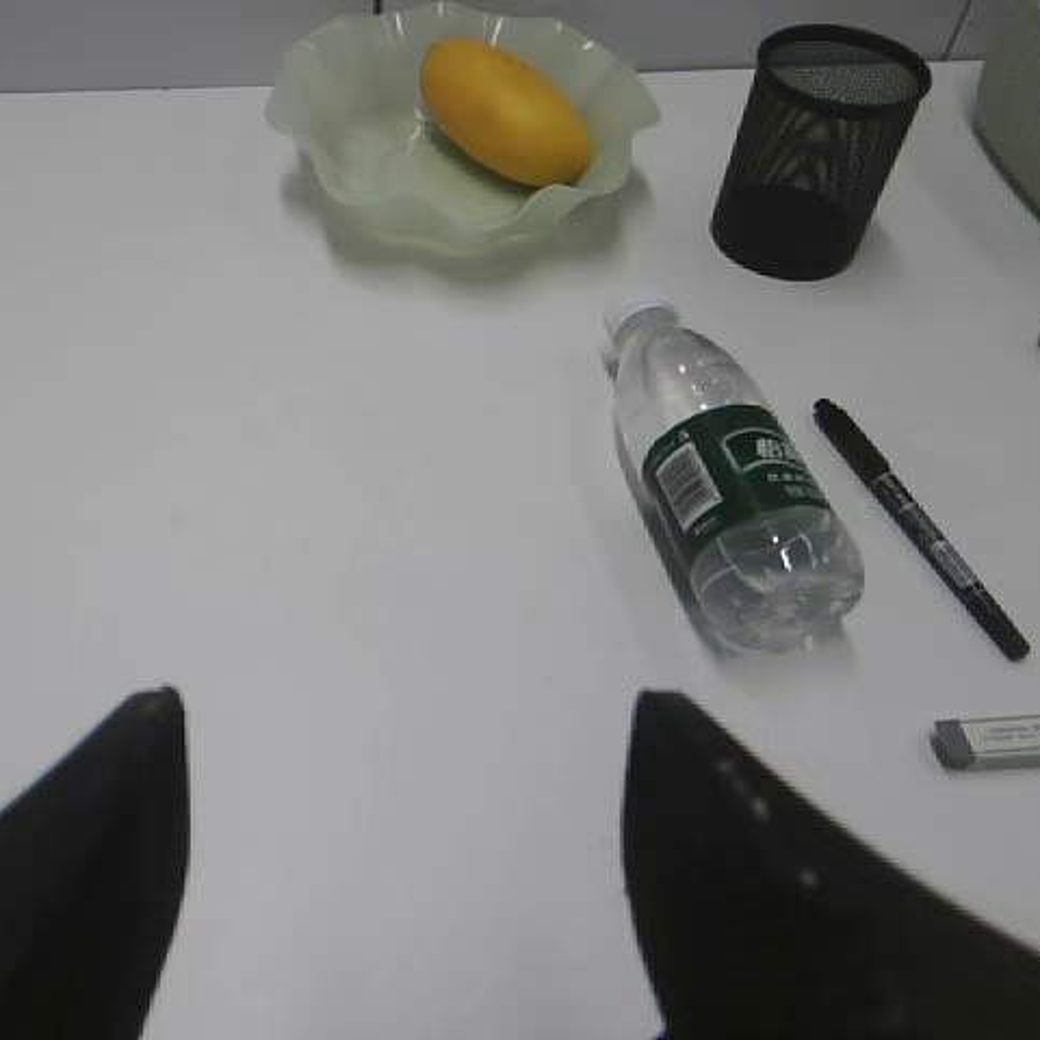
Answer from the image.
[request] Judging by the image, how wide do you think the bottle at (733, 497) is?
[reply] ~7.2 cm
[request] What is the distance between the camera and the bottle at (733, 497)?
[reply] ~39.8 cm
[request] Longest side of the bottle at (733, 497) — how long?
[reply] ~16.3 cm
